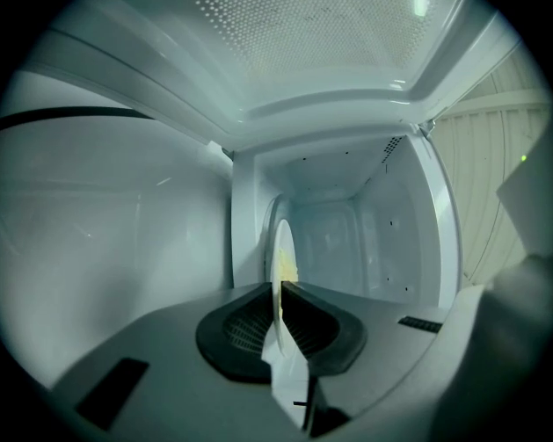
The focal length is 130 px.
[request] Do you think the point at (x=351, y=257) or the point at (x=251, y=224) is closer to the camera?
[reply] the point at (x=251, y=224)
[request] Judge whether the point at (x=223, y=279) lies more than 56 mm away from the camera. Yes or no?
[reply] yes
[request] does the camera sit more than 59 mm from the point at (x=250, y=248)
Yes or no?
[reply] yes
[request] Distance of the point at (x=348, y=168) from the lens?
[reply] about 179 mm
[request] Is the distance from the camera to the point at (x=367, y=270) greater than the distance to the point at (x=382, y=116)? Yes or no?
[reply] yes
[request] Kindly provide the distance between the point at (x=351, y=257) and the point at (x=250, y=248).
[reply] about 285 mm
